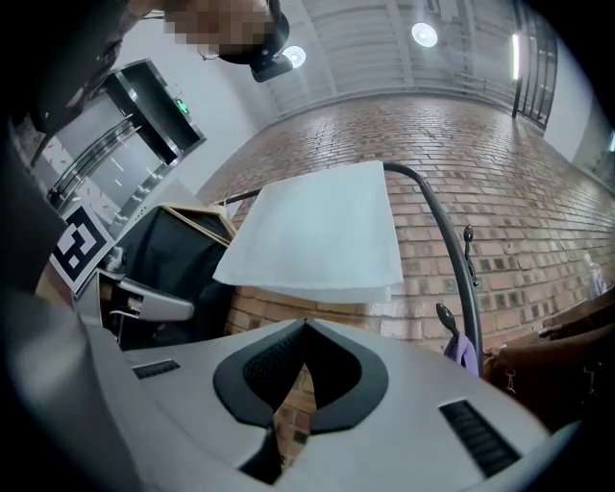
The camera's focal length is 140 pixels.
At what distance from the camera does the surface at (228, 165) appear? Close to 1908 millimeters.
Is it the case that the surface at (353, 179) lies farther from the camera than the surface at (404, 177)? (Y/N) N
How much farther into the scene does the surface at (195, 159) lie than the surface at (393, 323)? My estimate is 1440 millimeters.
